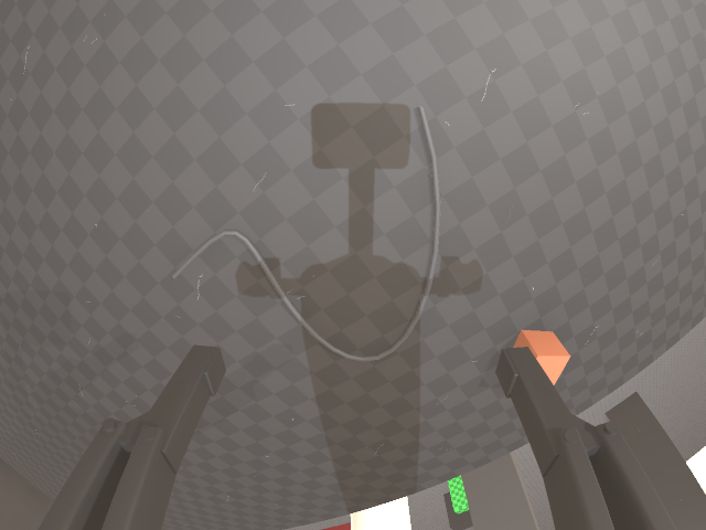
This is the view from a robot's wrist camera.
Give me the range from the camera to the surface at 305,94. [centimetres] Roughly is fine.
About 19 cm from the camera.

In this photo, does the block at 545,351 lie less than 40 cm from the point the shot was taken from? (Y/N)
Y

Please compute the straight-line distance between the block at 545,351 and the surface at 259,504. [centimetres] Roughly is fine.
It's about 40 cm.

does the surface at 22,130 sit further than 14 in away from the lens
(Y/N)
N

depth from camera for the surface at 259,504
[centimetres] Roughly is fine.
The surface at 259,504 sits about 39 cm away.

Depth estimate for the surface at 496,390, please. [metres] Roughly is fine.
Approximately 0.29 m.

